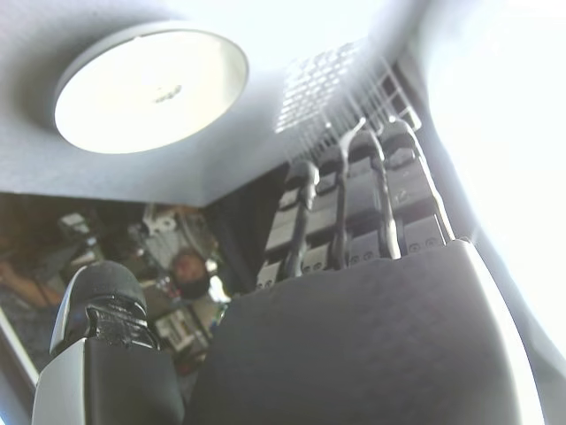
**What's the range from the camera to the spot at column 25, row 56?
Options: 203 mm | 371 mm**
203 mm

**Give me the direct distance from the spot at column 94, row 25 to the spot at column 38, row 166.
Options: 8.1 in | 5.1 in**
8.1 in

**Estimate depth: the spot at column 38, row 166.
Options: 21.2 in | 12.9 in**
12.9 in

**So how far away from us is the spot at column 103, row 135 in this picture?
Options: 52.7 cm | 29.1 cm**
29.1 cm

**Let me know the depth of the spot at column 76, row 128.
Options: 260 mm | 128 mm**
260 mm

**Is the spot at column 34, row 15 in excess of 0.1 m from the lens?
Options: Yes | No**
Yes

